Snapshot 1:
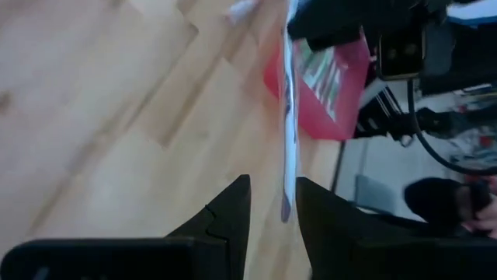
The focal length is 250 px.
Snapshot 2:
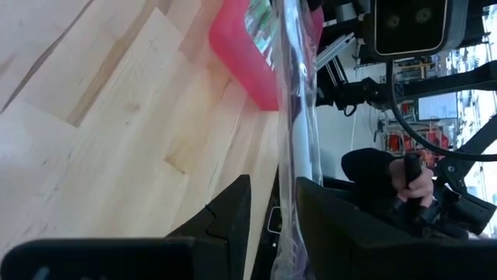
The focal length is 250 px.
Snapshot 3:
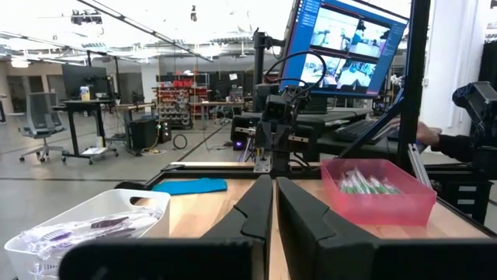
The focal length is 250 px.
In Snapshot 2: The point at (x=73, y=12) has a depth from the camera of 20 centimetres.
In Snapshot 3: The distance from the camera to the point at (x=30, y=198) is 205 centimetres.
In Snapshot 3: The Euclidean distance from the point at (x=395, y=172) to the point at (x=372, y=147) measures 19 centimetres.
